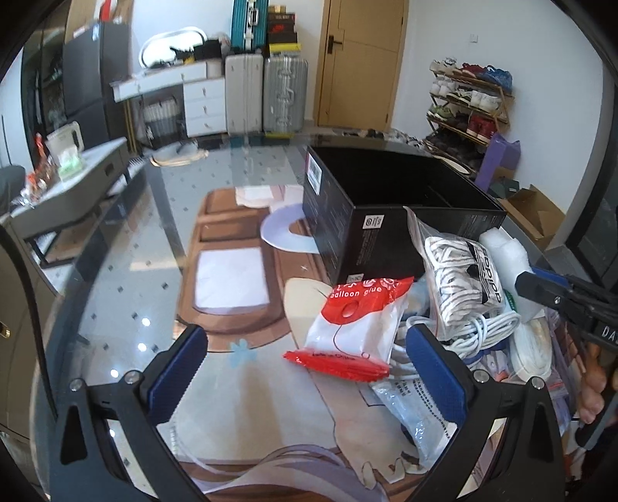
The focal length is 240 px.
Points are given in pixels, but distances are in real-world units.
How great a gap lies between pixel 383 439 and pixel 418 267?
0.457 feet

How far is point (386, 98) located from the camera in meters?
2.131

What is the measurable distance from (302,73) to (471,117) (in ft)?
4.263

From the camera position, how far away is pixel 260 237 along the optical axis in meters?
0.219

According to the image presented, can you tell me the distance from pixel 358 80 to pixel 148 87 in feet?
6.590

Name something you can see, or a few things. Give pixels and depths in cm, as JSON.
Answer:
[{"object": "printed white pouch", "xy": [413, 406], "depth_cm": 11.4}, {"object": "red-and-white balloon glue bag", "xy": [355, 324], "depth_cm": 11.2}]

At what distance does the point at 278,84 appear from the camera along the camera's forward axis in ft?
4.866

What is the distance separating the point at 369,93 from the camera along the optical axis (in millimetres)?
2070

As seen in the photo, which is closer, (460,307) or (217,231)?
(460,307)

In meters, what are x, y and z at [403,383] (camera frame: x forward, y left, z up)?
(0.126, -0.060, -0.080)

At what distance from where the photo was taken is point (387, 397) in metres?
0.121

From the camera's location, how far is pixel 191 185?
30.1cm

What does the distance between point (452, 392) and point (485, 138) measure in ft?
5.528

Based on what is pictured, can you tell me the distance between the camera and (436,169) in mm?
254

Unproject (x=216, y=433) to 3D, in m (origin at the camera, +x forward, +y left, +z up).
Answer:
(0.097, 0.050, -0.097)

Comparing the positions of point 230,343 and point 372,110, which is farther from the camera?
point 372,110

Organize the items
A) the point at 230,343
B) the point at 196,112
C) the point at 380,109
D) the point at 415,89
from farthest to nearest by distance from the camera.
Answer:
the point at 380,109 > the point at 415,89 > the point at 196,112 > the point at 230,343

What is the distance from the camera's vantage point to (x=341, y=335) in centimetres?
11.3
